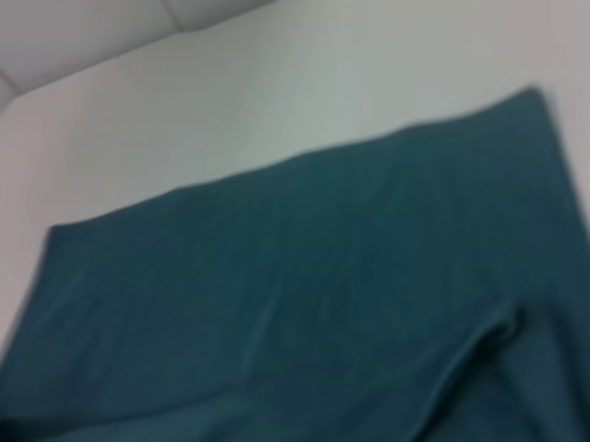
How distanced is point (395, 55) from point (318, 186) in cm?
18.5

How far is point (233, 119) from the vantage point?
2.115ft

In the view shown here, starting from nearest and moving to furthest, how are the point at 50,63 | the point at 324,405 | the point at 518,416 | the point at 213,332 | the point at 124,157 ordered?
the point at 518,416, the point at 324,405, the point at 213,332, the point at 124,157, the point at 50,63

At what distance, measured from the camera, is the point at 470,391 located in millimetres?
312

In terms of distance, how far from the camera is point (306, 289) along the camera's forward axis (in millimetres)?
421

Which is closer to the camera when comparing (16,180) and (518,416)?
(518,416)

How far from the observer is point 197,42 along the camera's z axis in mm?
851

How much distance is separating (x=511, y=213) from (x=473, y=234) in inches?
1.14

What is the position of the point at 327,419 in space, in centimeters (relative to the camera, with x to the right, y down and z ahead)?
(1.6, 12.0, 34.3)

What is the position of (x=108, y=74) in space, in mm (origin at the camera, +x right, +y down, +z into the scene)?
(-318, -247, 931)

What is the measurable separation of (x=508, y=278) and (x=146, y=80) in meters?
0.66

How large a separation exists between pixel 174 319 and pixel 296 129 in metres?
0.23

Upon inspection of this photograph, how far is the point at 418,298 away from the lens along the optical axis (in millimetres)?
370

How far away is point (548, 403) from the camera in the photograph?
0.957ft

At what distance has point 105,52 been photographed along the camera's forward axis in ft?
3.09

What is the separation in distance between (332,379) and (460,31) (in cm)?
37.9

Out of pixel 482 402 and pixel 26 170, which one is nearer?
pixel 482 402

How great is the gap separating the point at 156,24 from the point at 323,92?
0.42 metres

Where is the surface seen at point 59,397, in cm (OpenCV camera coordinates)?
(-20.1, 14.6, 47.0)

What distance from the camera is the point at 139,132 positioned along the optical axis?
2.410 feet

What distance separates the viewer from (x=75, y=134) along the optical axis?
82.5cm

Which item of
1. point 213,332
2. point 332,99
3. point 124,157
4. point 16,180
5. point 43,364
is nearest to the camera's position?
point 213,332
